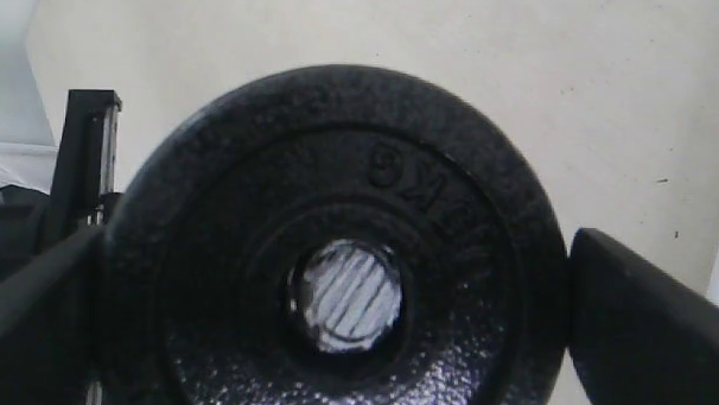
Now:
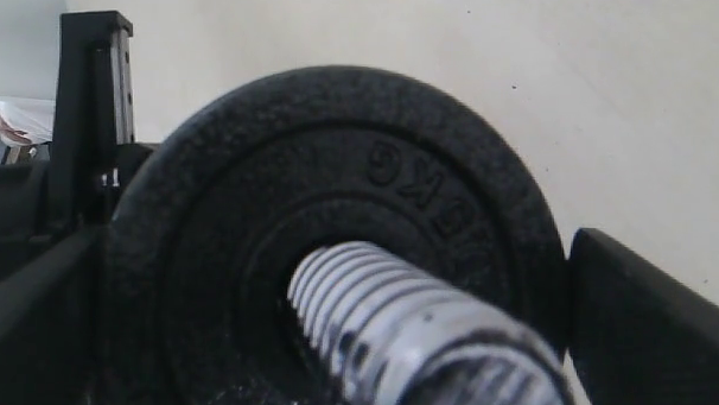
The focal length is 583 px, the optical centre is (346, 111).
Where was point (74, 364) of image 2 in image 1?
on the gripper
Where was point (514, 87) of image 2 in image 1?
hidden
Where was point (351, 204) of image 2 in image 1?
moved
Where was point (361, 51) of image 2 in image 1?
hidden
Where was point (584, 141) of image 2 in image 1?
hidden
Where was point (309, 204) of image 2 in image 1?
moved
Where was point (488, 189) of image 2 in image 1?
moved
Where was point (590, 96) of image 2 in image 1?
hidden
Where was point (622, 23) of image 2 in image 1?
[490, 63]
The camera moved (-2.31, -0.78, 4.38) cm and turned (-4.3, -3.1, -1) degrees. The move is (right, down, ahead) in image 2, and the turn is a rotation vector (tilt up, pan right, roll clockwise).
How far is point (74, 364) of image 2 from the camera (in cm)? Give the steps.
Same point in image 1: it moves with the camera, so can't triangulate
Depth by eye ≈ 10.0 cm
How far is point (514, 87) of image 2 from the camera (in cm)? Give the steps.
Same point in image 1: hidden, so can't triangulate
Depth by eye ≈ 26.7 cm
